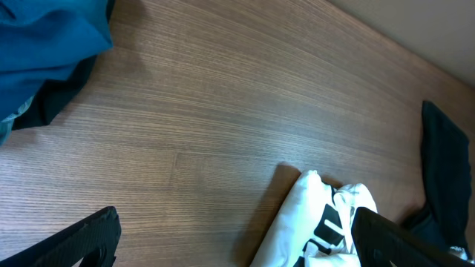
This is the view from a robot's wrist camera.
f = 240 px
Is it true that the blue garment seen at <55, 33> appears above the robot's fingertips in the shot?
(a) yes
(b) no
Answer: a
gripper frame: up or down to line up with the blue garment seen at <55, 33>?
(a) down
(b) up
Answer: b
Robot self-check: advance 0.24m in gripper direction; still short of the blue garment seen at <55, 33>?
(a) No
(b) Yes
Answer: a
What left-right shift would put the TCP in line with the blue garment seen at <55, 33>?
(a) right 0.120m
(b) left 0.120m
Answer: b
